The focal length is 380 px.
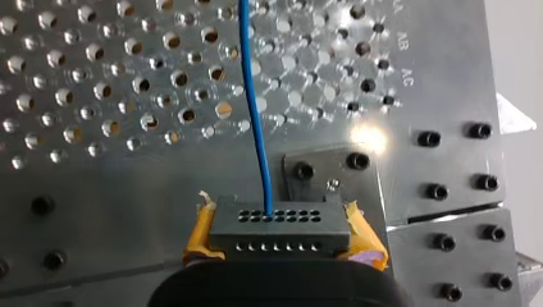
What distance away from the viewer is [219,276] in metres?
0.084

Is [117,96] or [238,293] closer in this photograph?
[238,293]

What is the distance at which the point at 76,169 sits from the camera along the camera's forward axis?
20.5cm

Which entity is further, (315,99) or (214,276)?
(315,99)

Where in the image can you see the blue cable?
(252, 96)

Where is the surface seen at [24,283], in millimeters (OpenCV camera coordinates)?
(-133, 64, 207)

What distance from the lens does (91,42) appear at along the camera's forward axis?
7.90 inches

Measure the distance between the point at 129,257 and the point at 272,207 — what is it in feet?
0.386

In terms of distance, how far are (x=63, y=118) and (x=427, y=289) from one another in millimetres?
221

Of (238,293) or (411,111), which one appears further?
(411,111)

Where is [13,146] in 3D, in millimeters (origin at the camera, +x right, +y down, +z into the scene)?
(-135, -9, 202)

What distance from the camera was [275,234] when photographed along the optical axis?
0.117m

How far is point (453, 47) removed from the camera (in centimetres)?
21.4

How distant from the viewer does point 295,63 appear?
0.683ft

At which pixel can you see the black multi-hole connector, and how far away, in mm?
(279, 234), 117 mm

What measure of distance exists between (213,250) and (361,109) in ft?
0.420

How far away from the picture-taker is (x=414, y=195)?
0.218m

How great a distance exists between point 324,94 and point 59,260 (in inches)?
6.60

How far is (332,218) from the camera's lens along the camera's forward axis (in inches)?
4.91
